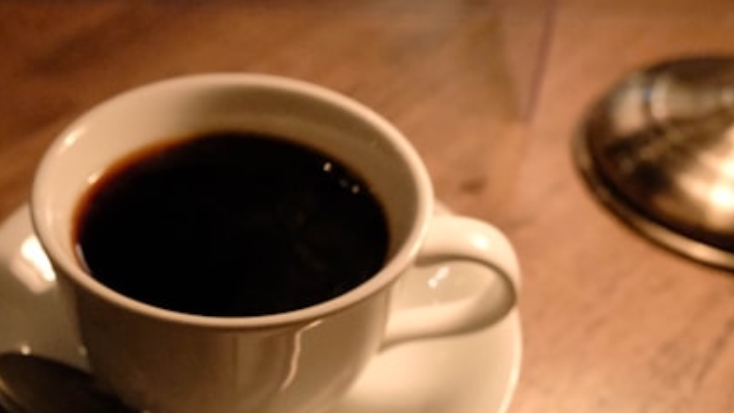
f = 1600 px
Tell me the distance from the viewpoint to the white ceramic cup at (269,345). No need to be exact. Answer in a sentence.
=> The z-distance from the camera to the white ceramic cup at (269,345) is 34 cm.
